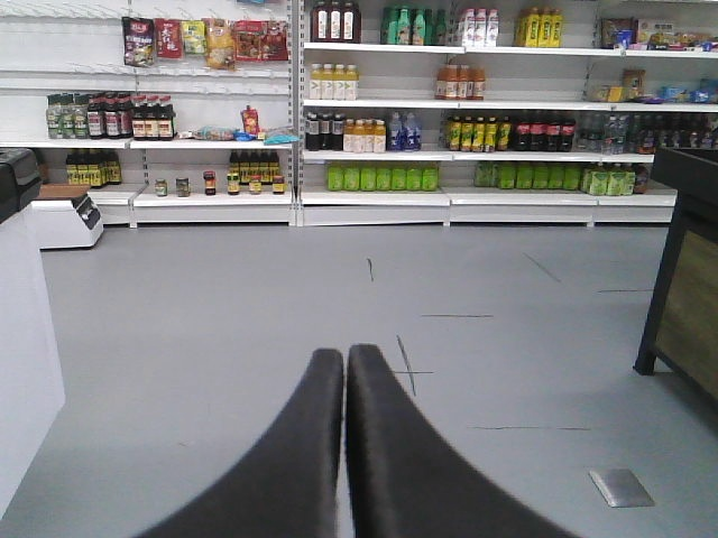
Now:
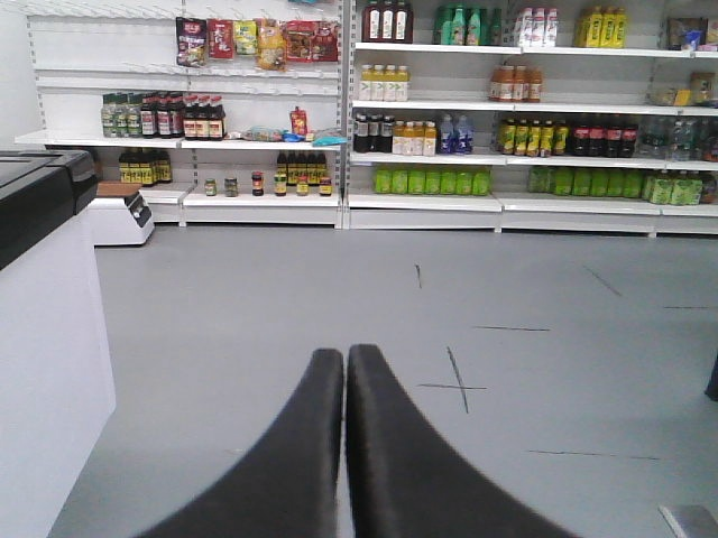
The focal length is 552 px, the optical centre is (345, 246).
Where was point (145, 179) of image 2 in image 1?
[93, 181]
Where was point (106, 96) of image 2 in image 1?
[51, 97]
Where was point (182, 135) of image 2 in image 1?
[131, 135]
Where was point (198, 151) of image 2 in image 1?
[148, 152]
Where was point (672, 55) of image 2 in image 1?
[605, 54]
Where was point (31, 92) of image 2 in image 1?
out of view
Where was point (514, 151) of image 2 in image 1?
[460, 148]
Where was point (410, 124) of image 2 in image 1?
[359, 122]
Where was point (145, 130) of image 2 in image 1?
[92, 131]
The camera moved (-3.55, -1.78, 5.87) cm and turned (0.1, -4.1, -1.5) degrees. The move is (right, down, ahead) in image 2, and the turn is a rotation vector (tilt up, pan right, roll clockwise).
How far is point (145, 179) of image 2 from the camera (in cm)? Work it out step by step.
Same point in image 1: (93, 181)
Lens distortion: small
With the camera's turn undone = (93, 181) rotated by (-0.1, 4.1, 1.5) degrees = (141, 178)
Disparity in x = 141 - 145 = -4 px, too small to triangulate
Estimated depth ≈ 331.9 cm
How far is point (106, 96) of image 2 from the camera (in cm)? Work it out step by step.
Same point in image 1: (51, 97)
Lens distortion: small
With the camera's turn undone = (51, 97) rotated by (-0.1, 4.1, 1.5) degrees = (104, 96)
Disparity in x = 104 - 106 = -2 px, too small to triangulate
Estimated depth ≈ 313.5 cm
